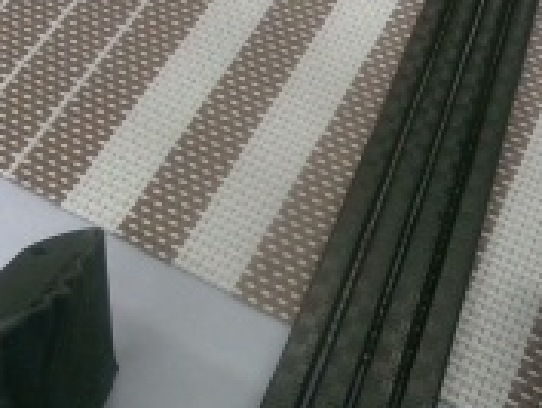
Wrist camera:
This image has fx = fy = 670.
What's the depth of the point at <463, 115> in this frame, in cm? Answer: 11.8 centimetres
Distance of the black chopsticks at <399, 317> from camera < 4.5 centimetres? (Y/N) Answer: N
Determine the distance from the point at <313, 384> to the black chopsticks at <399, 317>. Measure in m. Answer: 0.017 metres
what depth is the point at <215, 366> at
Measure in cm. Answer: 10.3 centimetres
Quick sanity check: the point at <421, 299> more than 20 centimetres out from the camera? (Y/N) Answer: N
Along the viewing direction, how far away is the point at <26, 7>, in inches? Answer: 5.4 inches
